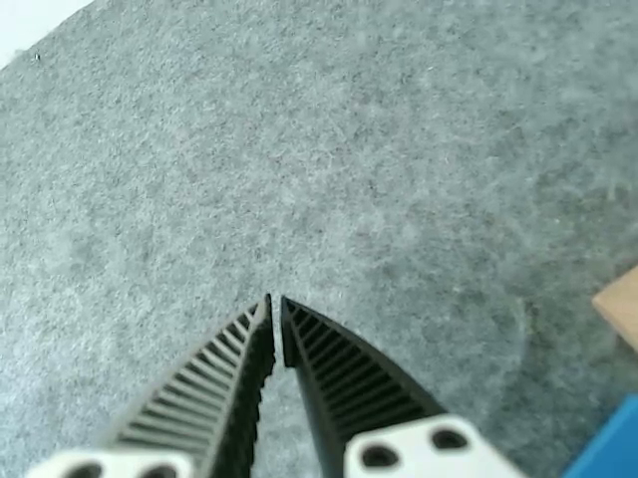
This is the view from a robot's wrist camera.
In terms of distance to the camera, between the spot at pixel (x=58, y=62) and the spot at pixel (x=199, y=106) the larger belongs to the spot at pixel (x=58, y=62).
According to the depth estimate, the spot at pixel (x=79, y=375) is 0.203 metres from the camera.
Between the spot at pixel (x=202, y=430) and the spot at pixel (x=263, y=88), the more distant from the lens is the spot at pixel (x=263, y=88).
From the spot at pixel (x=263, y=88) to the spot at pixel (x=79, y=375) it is 0.156 metres.
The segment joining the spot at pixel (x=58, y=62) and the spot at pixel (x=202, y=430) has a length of 0.270 metres.
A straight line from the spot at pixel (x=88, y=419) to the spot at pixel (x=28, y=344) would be 0.051 metres long.
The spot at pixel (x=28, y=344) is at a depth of 0.217 metres.
